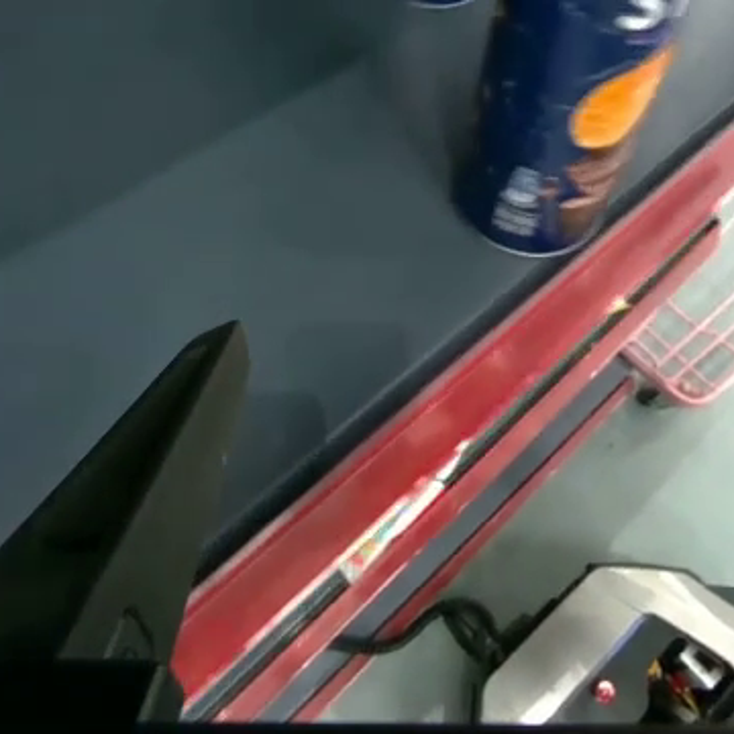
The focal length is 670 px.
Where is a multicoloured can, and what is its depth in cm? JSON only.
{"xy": [580, 51], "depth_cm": 19.7}
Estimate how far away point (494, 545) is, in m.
1.18
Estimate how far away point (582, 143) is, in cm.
22.8
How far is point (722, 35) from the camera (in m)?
0.36
